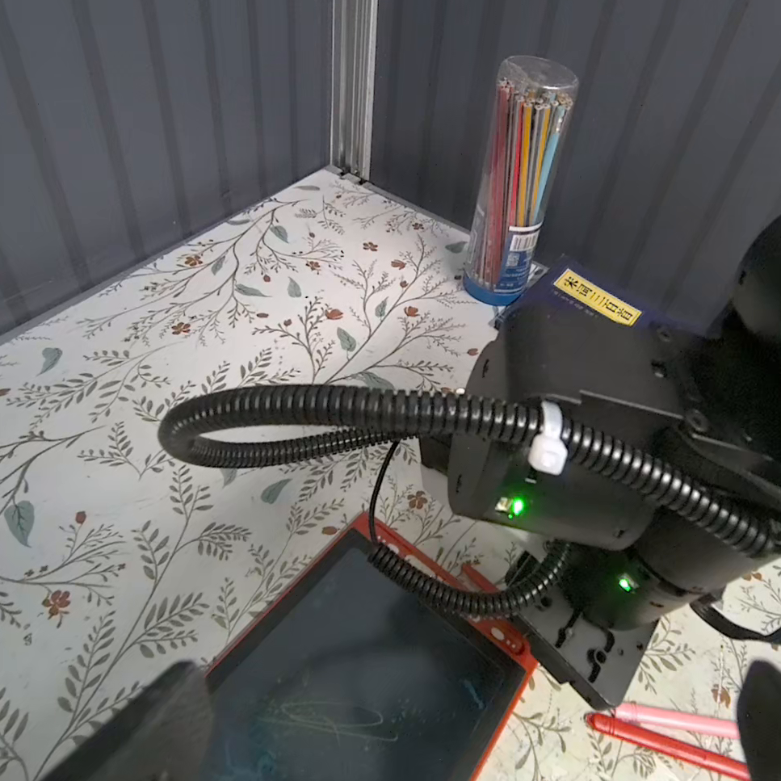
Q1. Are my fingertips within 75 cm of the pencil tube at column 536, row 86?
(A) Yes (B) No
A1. (A) Yes

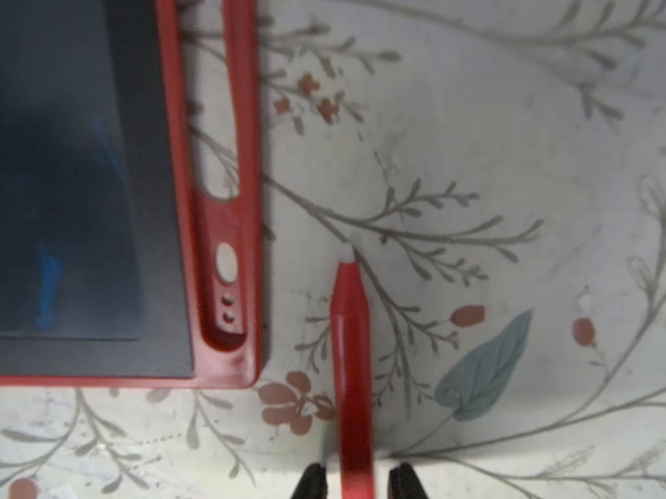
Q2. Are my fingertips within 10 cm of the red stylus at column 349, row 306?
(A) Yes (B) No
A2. (A) Yes

